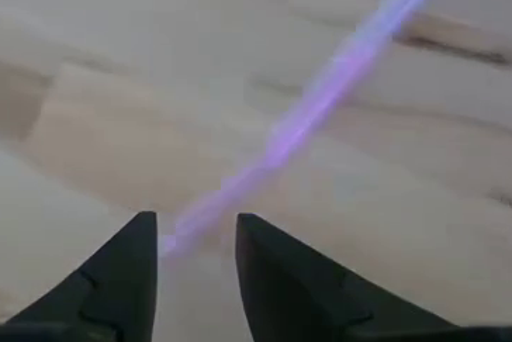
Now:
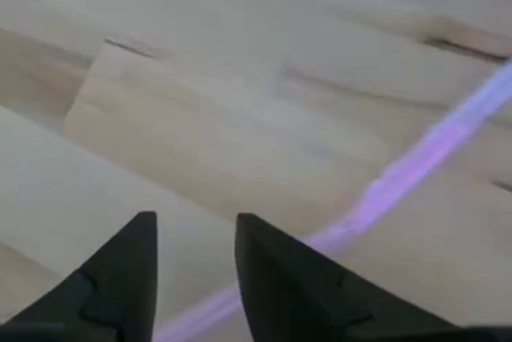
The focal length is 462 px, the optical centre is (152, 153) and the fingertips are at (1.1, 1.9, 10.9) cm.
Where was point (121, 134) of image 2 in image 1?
[81, 154]
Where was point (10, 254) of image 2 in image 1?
out of view
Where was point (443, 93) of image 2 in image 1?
[425, 97]
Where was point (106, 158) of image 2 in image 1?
[66, 180]
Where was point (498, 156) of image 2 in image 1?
[488, 163]
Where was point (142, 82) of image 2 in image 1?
[104, 99]
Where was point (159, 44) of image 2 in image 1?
[121, 58]
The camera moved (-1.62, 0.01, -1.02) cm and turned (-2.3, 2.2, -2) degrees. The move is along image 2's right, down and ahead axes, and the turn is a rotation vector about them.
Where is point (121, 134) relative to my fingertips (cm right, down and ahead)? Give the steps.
Match in image 1: (81, 154)
Lens distortion: small
Without the rotation = (81, 154) rotated by (2.3, -2.2, 2) degrees = (63, 133)
Disparity in x = 63 − 121 = -58 px
Pixels from centre = 63 − 152 = -89 px
Depth = (focal length × move right − pixels from centre × move ahead) / disparity = (462 × (-1.62) − (-89) × (-1.02)) / (-58) = (-748.44 − 90.78) / (-58) = -839.22 / (-58) = 14.5 cm
Right of the camera = (x − centre x) × depth / focal length = (121 − 152) × 14.5 / 462 = -1.0 cm
Down from the camera = (y − centre y) × depth / focal length = (134 − 153) × 14.5 / 462 = -0.6 cm
From the fingertips = (right, down, depth) − fingertips = (-1.0, -0.6, 14.5) − (1.1, 1.9, 10.9) = (-2.1, -2.5, 3.6) cm
Would closing now pinch that exact spot? no
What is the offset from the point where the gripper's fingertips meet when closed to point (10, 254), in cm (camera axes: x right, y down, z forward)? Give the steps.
Match in image 1: out of view, so can't triangulate
Estimated depth ≈ 15.2 cm
Right of the camera = (x − centre x) × depth / focal length = (10 − 152) × 15.2 / 462 = -4.7 cm
Down from the camera = (y − centre y) × depth / focal length = (254 − 153) × 15.2 / 462 = 3.3 cm
From the fingertips = (right, down, depth) − fingertips = (-4.7, 3.3, 15.2) − (1.1, 1.9, 10.9) = (-5.8, 1.4, 4.3) cm
Would closing now pinch that exact spot? no
